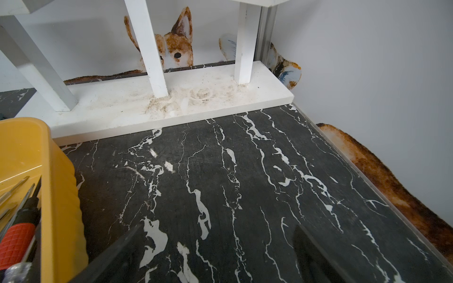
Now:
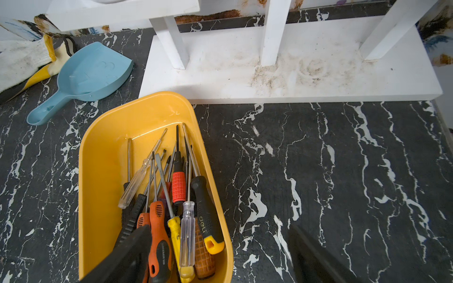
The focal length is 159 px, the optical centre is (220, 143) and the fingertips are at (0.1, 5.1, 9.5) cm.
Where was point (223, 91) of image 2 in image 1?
[113, 122]
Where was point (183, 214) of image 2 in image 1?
out of view
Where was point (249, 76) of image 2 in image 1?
[143, 107]
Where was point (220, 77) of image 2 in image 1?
[111, 111]
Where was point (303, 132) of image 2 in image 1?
[202, 143]
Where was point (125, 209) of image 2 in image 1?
out of view
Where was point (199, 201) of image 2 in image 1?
[36, 253]
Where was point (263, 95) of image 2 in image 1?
[157, 118]
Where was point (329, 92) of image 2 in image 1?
[217, 107]
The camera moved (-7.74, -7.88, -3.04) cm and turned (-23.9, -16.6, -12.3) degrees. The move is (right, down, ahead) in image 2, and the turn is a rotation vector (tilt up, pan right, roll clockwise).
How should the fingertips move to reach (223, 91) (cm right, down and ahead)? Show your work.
Same point in image 1: (113, 122)
Lens distortion: small
Corrected for the turn = (113, 122) rotated by (23.9, 16.6, 12.3) degrees = (172, 35)
Shift in y = 35 - 91 = -56 px
Pixels from centre = 35 - 143 = -108 px
Depth = (focal length * move down - pixels from centre * move ahead) / shift = (159 * (-7.88) - (-108) * (-3.04)) / (-56) = (-1252.92 - 328.32) / (-56) = -1581.24 / (-56) = 28.2 cm
Right of the camera ≈ 0.5 cm
Down from the camera ≈ -8.6 cm
From the fingertips = (right, down, depth) - fingertips = (0.5, -8.6, 28.2) - (0.1, 5.1, 9.5) = (0.4, -13.7, 18.7) cm
Between the fingers? no
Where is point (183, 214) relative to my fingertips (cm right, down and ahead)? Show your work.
Same point in image 1: out of view, so can't triangulate
Depth ≈ 20.4 cm
Right of the camera ≈ -4.7 cm
Down from the camera ≈ 8.5 cm
From the fingertips = (right, down, depth) - fingertips = (-4.7, 8.5, 20.4) - (0.1, 5.1, 9.5) = (-4.8, 3.4, 10.9) cm
Between the fingers? no
